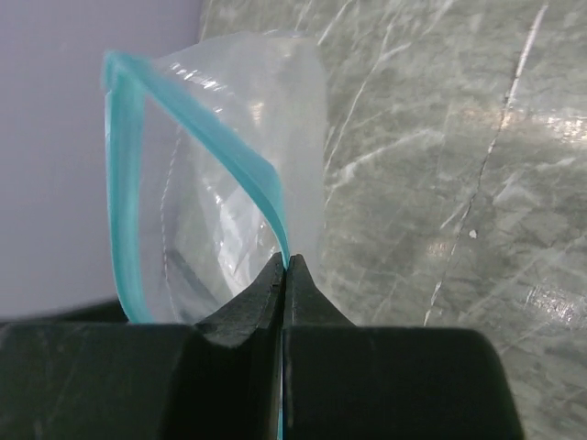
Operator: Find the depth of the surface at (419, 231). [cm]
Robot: About 26.5 cm from the camera.
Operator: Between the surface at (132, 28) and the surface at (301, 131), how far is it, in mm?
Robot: I'd say 373 mm.
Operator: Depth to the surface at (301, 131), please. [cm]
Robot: That's 36.3 cm.
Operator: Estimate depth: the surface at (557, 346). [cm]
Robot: Around 19.8 cm.
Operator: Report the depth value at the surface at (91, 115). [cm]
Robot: I'd estimate 55.2 cm.
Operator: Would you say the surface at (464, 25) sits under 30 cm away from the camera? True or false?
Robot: true
